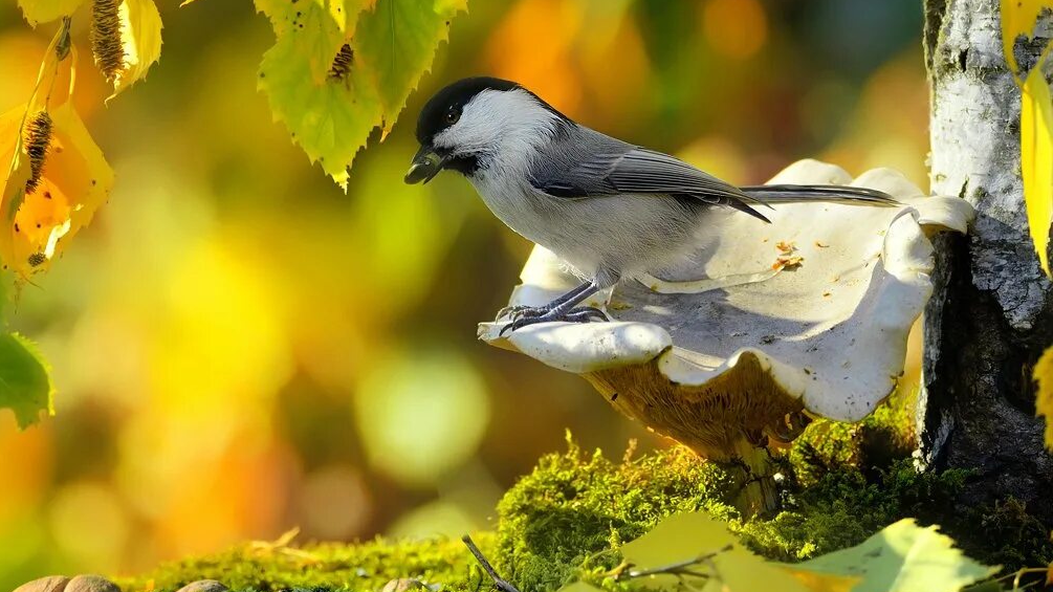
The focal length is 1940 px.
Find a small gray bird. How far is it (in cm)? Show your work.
Position in the image: (584, 191)
Edges: (418, 137), (897, 201)
Span in the image = √((897 - 418)² + (201 - 137)²) = 483 px
Actual span ≈ 12.0 cm
Distance = focal length · actual span / span in the image = 1940 · 12.0 / 483 = 48.2 cm
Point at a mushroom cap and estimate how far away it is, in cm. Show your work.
Position in the image: (758, 323)
Edges: (482, 337), (965, 228)
Span in the image = √((965 - 482)² + (337 - 228)²) = 495 px
Actual span ≈ 10.8 cm
Distance = focal length · actual span / span in the image = 1940 · 10.8 / 495 = 42.3 cm
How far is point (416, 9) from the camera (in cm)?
37.2
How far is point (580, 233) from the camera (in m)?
0.478
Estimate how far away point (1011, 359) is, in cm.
42.5
